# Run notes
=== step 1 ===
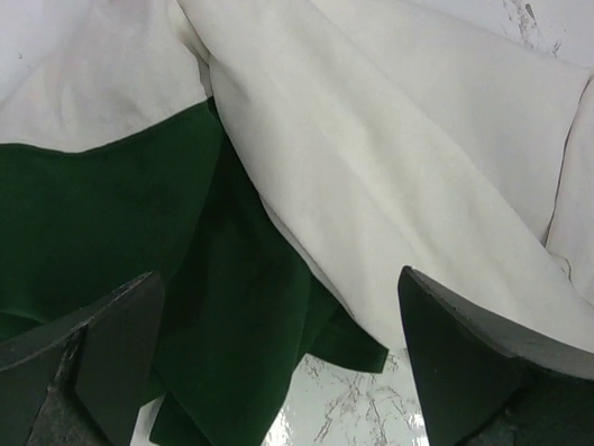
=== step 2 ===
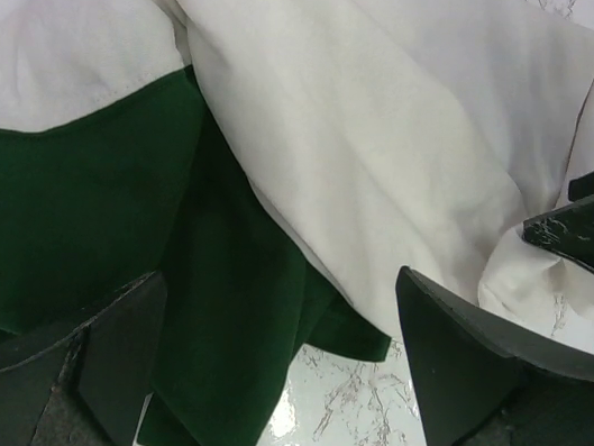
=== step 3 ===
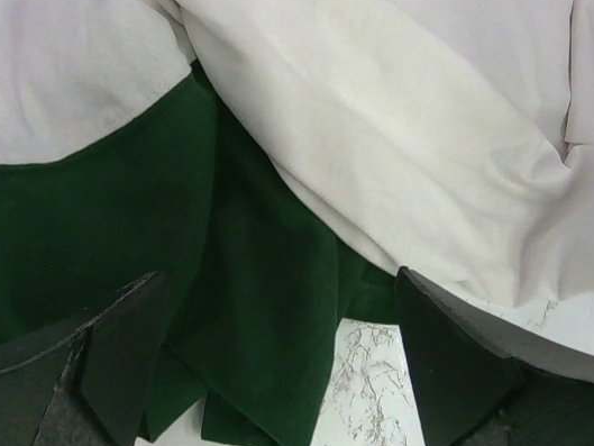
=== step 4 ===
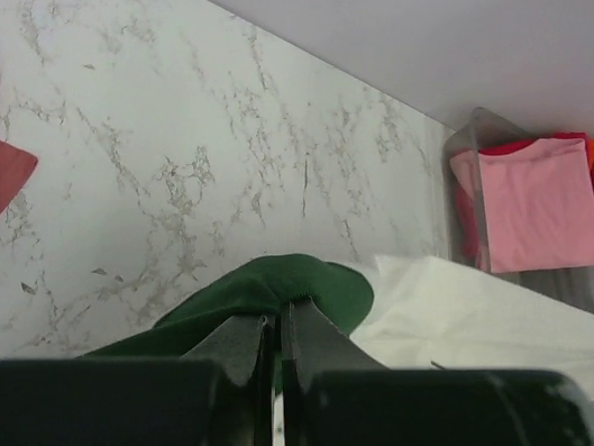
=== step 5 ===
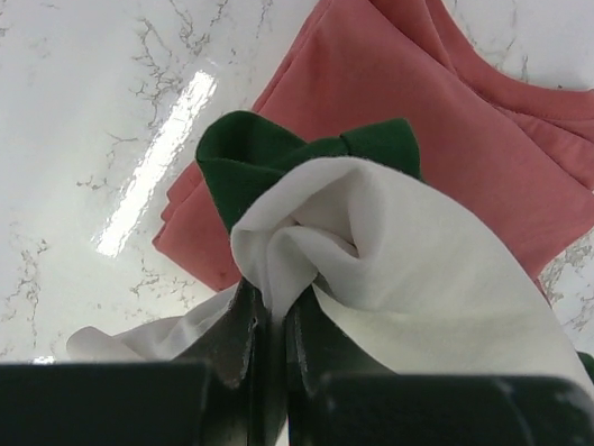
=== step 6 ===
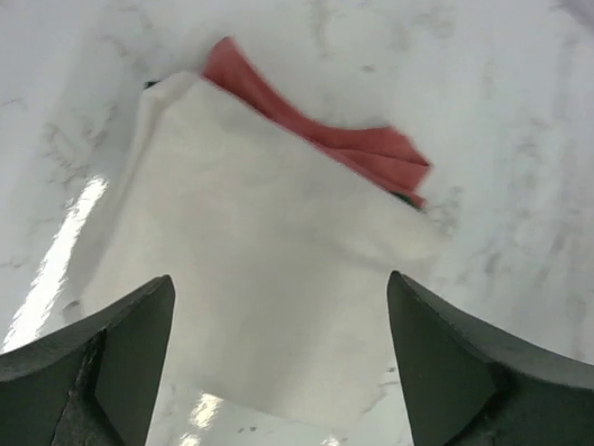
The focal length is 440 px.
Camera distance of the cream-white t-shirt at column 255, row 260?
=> around 322 millimetres
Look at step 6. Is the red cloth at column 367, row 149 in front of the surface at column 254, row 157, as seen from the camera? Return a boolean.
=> false
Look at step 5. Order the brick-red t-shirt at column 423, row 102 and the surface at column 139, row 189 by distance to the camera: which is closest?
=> the brick-red t-shirt at column 423, row 102
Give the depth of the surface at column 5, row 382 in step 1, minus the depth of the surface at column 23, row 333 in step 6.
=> -273 millimetres
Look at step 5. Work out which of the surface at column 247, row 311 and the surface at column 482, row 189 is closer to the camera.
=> the surface at column 247, row 311
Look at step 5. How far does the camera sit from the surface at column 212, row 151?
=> around 154 millimetres
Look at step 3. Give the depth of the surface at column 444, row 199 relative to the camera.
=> around 263 millimetres
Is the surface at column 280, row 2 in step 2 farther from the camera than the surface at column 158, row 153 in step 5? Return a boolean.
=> false
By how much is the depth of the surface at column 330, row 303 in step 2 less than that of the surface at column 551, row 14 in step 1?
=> 158 millimetres
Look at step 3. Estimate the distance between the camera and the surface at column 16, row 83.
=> around 177 millimetres
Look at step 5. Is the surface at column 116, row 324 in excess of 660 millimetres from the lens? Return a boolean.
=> false
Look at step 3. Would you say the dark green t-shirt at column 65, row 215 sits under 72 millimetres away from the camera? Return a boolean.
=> false
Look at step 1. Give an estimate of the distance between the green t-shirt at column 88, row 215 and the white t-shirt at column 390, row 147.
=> around 162 millimetres
